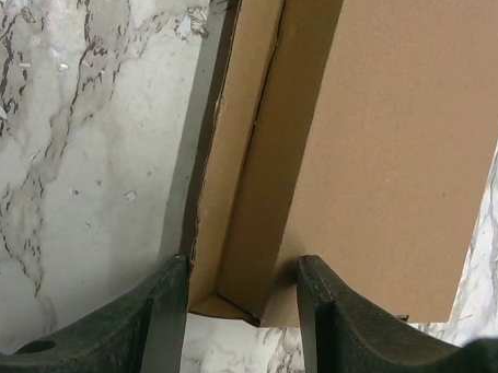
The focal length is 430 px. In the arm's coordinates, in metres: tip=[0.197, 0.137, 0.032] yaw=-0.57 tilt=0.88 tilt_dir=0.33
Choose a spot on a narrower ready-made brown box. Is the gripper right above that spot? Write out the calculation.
Narrower ready-made brown box: pixel (371, 73)
Spot straight below the gripper: (242, 262)
Offset right in the image ≈ 0.048 m
Offset up in the image ≈ 0.064 m
Image right, in the arm's axes = (cos(yaw), sin(yaw)) = (cos(-0.57), sin(-0.57)) = (0.842, -0.540)
Image up, in the arm's axes = (-sin(yaw), cos(yaw)) = (0.540, 0.842)
Move = offset right * image right + offset up * image up = 0.048 * (0.842, -0.540) + 0.064 * (0.540, 0.842) = (0.075, 0.028) m
Target = tip + move = (0.197, 0.137) + (0.075, 0.028) = (0.272, 0.165) m
Length of the move = sqrt(0.075^2 + 0.028^2) = 0.080 m
Lined up (within 0.02 m)? 0.080 >= 0.02, so no
